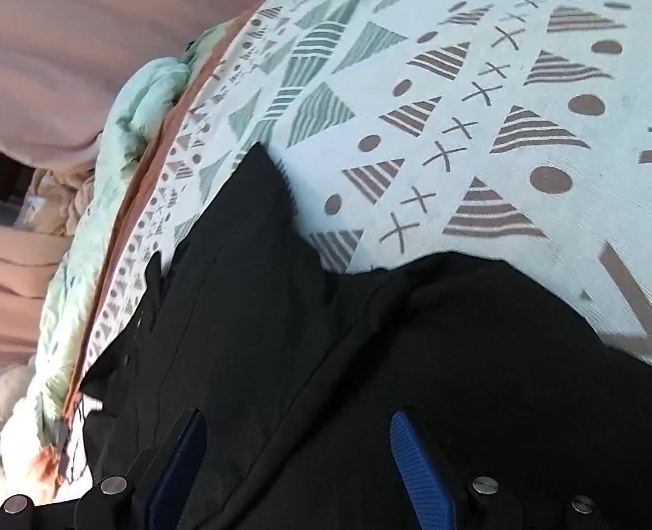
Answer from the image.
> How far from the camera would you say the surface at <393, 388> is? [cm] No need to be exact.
14 centimeters
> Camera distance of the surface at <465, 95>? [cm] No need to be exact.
17 centimeters
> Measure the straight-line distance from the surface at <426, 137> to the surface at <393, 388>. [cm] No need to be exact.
13 centimeters
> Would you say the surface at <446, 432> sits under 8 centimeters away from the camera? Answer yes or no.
No
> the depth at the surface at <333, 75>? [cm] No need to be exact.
28 centimeters
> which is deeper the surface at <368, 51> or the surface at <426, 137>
The surface at <368, 51>
